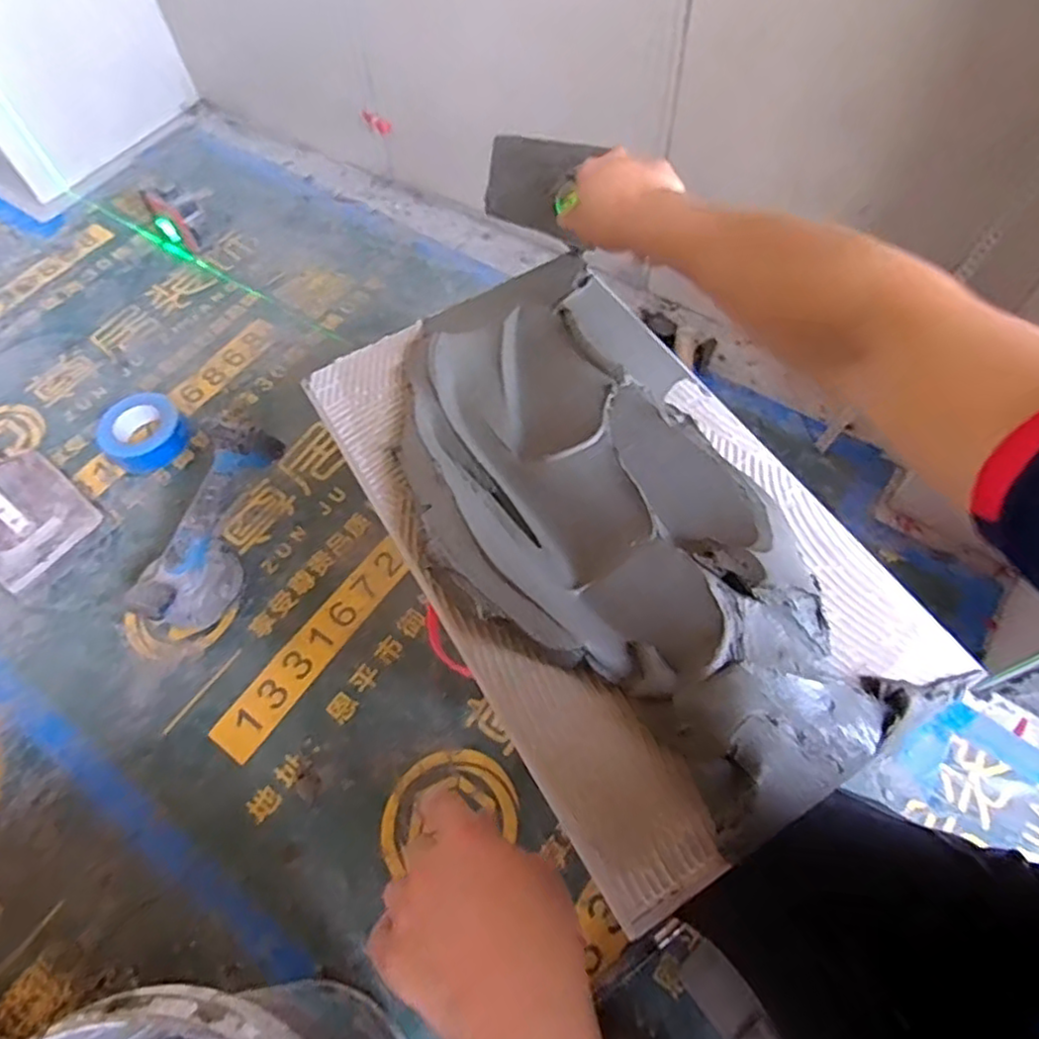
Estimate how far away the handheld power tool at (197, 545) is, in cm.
93.1
